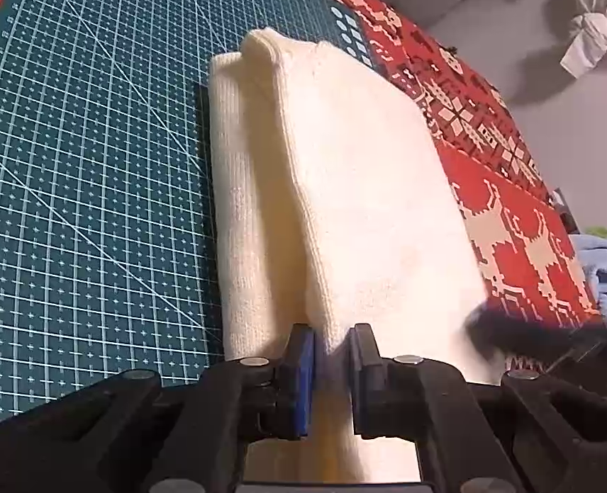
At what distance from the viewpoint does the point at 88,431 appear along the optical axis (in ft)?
0.24

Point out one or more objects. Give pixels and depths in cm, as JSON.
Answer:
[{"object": "green cutting mat", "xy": [108, 147], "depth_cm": 19.5}, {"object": "cream knit garment", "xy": [349, 176], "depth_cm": 21.1}]

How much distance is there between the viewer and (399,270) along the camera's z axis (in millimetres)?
199

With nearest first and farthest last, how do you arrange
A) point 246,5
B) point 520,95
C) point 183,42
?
1. point 183,42
2. point 246,5
3. point 520,95

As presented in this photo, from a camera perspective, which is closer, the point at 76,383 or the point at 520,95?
the point at 76,383

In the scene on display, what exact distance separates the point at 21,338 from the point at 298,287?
90 mm

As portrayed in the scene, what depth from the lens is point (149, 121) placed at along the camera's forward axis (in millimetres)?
217

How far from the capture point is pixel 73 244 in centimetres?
16.6

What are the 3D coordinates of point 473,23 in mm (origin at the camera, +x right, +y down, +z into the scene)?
(624, -824, 1760)

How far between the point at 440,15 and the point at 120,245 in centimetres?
193.7

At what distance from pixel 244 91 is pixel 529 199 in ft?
1.42

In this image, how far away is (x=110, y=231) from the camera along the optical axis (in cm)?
17.9

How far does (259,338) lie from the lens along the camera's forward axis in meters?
0.17

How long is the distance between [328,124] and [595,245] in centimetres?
63.2

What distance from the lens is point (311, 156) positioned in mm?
200

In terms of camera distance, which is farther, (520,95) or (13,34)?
(520,95)

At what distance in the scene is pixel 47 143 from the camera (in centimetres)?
17.5

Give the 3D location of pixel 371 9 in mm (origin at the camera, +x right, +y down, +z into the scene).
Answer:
(70, -250, 515)
